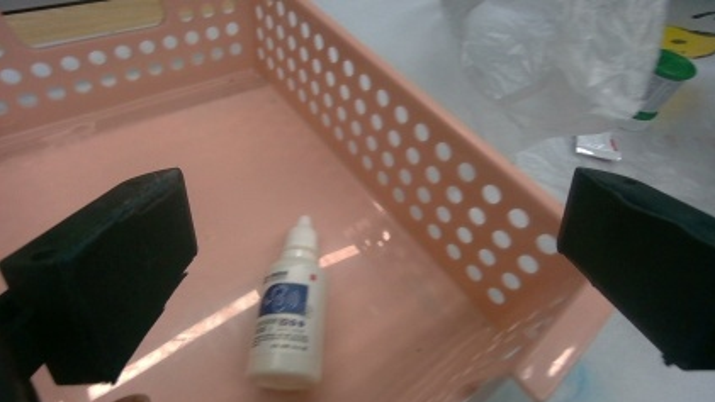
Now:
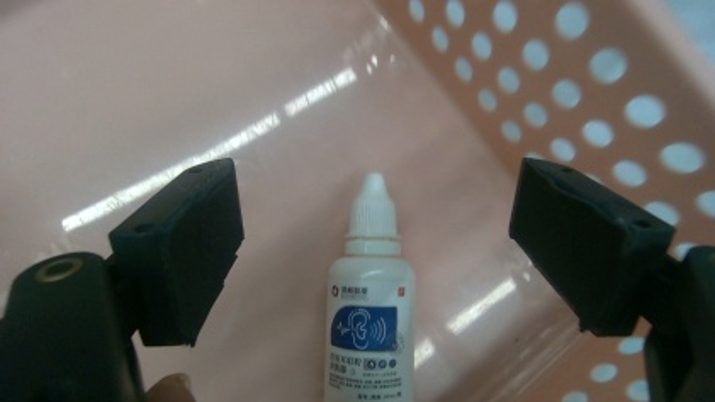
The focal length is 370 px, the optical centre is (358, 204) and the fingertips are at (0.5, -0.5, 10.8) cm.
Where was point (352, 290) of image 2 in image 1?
[277, 274]
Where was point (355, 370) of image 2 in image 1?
[272, 327]
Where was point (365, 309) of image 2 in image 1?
[285, 285]
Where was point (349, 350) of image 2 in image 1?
[269, 314]
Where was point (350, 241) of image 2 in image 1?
[283, 252]
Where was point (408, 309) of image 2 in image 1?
[318, 291]
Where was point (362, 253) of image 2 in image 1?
[289, 256]
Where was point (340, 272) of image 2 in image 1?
[271, 267]
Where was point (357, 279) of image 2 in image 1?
[282, 267]
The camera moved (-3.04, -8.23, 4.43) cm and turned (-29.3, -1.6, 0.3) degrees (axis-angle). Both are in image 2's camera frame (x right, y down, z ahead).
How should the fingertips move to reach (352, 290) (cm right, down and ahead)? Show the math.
Same point in image 1: (277, 274)
Lens distortion: small
With the camera's turn undone = (277, 274) rotated by (29.3, 1.6, -0.3) degrees = (285, 80)
Parallax in y = 80 − 290 = -210 px
Pixels from centre = 80 − 204 = -124 px
Depth = (focal length × move down − pixels from centre × move ahead) ÷ parallax = (370 × (-8.23) − (-124) × 4.43) ÷ (-210) = (-3045.1 − (-549.32)) ÷ (-210) = -2495.78 ÷ (-210) = 11.9 cm
Right of the camera = (x − centre x) × depth ÷ focal length = (352 − 358) × 11.9 ÷ 370 = -0.2 cm
Down from the camera = (y − centre y) × depth ÷ focal length = (290 − 204) × 11.9 ÷ 370 = 2.8 cm
Offset = (right, down, depth) − fingertips = (-0.2, 2.8, 11.9) − (0.5, -0.5, 10.8) = (-0.7, 3.3, 1.1) cm
If I closed now, would that point be between the fingertips? no
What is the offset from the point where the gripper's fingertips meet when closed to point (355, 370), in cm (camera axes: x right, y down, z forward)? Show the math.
Same point in image 1: (272, 327)
Lens distortion: small
With the camera's turn undone = (272, 327) rotated by (29.3, 1.6, -0.3) degrees = (286, 133)
Parallax in y = 133 − 370 = -237 px
Pixels from centre = 133 − 204 = -71 px
Depth = (focal length × move down − pixels from centre × move ahead) ÷ parallax = (370 × (-8.23) − (-71) × 4.43) ÷ (-237) = (-3045.1 − (-314.53)) ÷ (-237) = -2730.57 ÷ (-237) = 11.5 cm
Right of the camera = (x − centre x) × depth ÷ focal length = (355 − 358) × 11.5 ÷ 370 = -0.1 cm
Down from the camera = (y − centre y) × depth ÷ focal length = (370 − 204) × 11.5 ÷ 370 = 5.2 cm
Offset = (right, down, depth) − fingertips = (-0.1, 5.2, 11.5) − (0.5, -0.5, 10.8) = (-0.6, 5.7, 0.7) cm
If I closed now, would that point be between the fingertips? no
